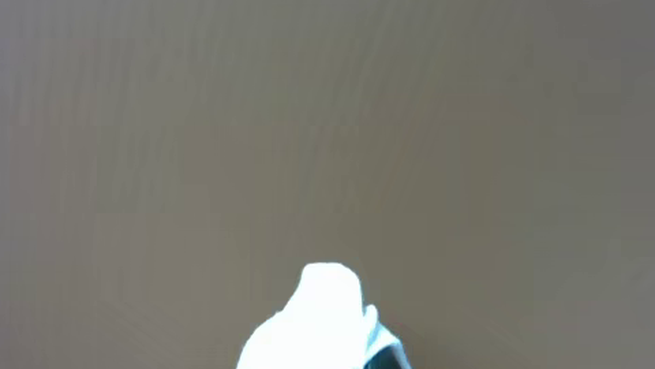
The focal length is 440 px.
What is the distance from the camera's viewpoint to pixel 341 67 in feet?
0.651

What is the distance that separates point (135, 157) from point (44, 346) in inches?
5.62

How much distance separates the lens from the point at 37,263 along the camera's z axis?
0.250 meters

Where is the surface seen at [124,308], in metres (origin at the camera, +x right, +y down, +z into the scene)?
(-0.115, 0.070, 0.258)

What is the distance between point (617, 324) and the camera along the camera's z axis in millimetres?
237

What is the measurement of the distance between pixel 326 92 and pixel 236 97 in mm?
41

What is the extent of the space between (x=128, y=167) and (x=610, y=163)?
0.768 feet

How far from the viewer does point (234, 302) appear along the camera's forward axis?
251mm

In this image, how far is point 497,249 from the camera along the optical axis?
225 millimetres

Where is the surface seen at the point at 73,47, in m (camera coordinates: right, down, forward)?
(-0.112, -0.060, 0.204)

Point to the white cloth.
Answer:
[304, 340]

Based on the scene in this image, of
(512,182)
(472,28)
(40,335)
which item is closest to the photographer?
(472,28)

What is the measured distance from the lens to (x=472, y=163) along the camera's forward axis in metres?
0.209

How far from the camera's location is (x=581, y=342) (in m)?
0.244

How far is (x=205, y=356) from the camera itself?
0.875 feet

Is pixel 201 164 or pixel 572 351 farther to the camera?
pixel 572 351

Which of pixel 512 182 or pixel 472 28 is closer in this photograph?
pixel 472 28

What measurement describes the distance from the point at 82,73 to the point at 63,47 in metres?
0.013
